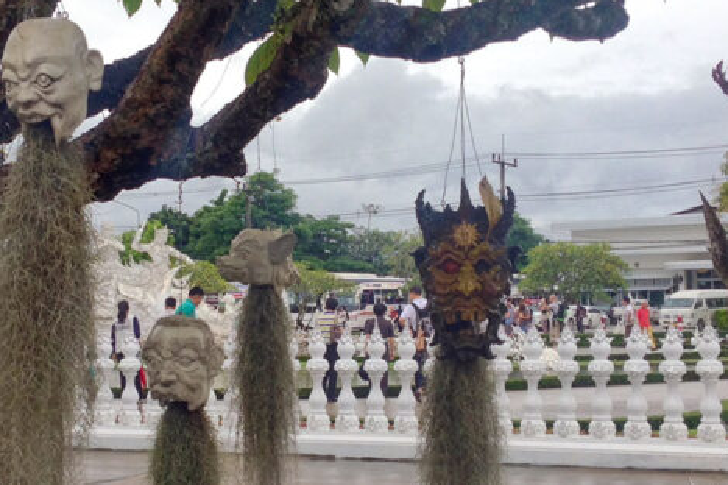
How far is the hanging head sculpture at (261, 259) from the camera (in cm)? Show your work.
Endpoints: (217, 262), (293, 262)
True size ≈ 23.8 cm
Size in the image = 293 - 217 = 76 px
Focal length ≈ 1040 px
Distance from the camera = focal length × true size / size in the image = 1040 × 23.8 / 76 = 325.7 cm
